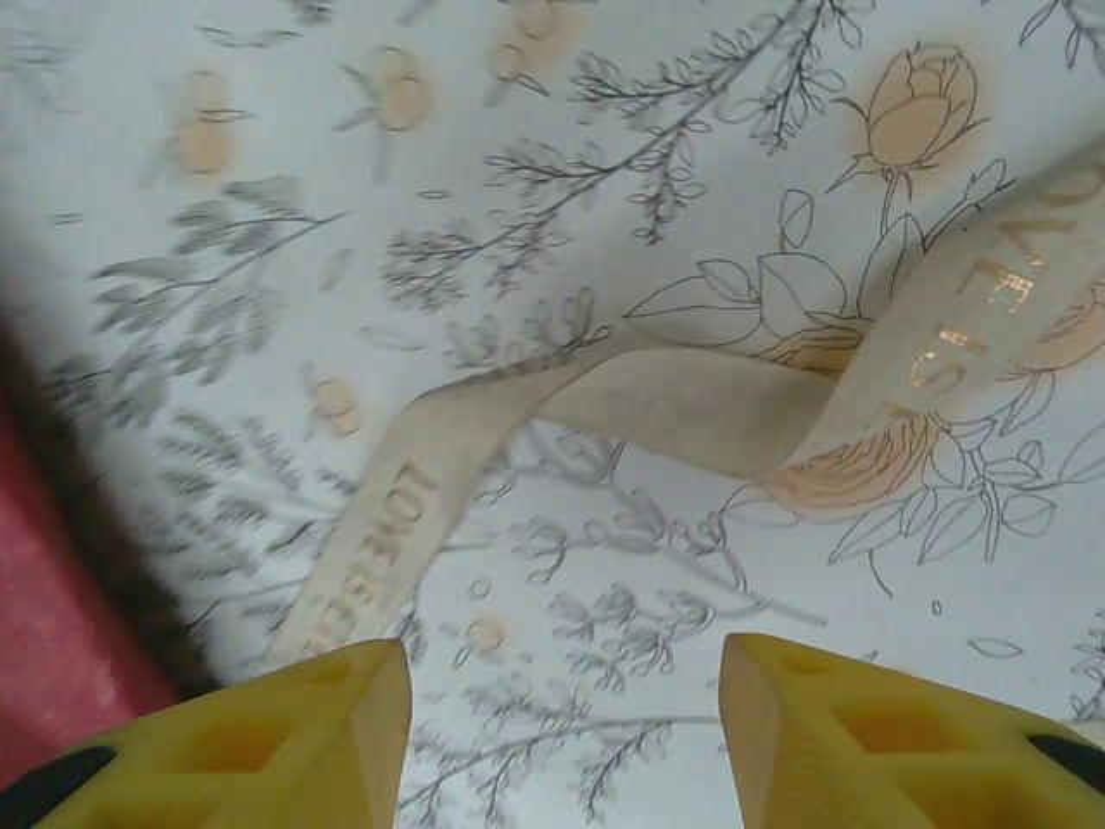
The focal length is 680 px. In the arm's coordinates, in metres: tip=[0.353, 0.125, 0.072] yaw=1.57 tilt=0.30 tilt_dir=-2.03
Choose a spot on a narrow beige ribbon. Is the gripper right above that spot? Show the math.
Narrow beige ribbon: pixel (991, 285)
Going straight down, the gripper lands at: (632, 497)
Gap right in the image ~ 0.062 m
Gap up in the image ~ 0.047 m
Image right, in the arm's axes = (cos(yaw), sin(yaw)) = (cos(1.57), sin(1.57)) = (0.001, 1.000)
Image up, in the arm's axes = (-sin(yaw), cos(yaw)) = (-1.000, 0.001)
Move = gap right * image right + gap up * image up = 0.062 * (0.001, 1.000) + 0.047 * (-1.000, 0.001) = (-0.047, 0.062) m
Target = tip + move = (0.353, 0.125) + (-0.047, 0.062) = (0.306, 0.187) m
Length of the move = sqrt((-0.047)**2 + 0.062**2) = 0.078 m
Lined up (within 0.02 m)? 0.078 >= 0.02, so no
